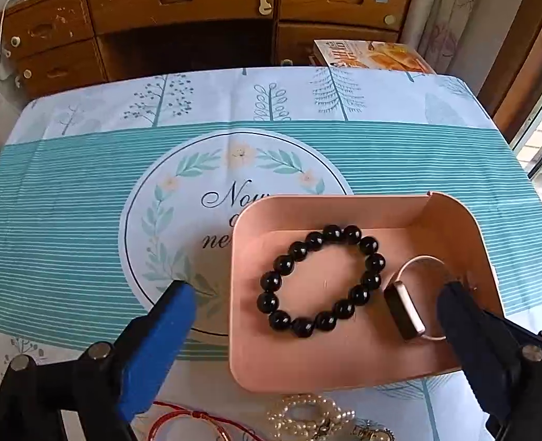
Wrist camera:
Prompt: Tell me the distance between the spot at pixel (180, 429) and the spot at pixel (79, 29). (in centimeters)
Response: 91.5 cm.

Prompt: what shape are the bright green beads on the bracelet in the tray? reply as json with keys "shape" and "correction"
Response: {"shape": "round", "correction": "the beads are black, not bright green"}

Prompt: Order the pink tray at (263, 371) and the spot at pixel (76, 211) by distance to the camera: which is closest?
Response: The pink tray at (263, 371).

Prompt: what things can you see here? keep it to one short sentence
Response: there's a pink tray holding a black bead bracelet and a thin band with a dark block on it, plus a pearly bead piece, red cords, a patterned tablecloth, a book or box, and wooden drawers.

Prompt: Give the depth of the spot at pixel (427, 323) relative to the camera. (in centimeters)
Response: 20.7 cm.

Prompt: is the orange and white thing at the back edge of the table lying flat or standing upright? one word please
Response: flat

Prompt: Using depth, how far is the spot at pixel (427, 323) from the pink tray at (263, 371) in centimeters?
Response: 12.2 cm.

